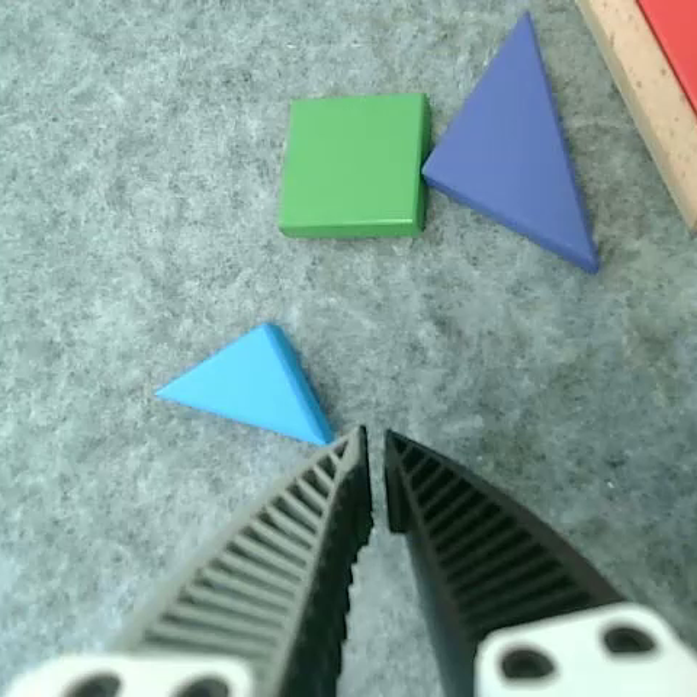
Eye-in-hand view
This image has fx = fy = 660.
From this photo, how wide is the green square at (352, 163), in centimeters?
3.5 centimeters
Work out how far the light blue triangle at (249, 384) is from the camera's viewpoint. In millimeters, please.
150 millimeters
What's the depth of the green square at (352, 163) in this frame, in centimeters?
16.1 centimeters
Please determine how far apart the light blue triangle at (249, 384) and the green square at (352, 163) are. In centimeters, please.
5.9 centimeters
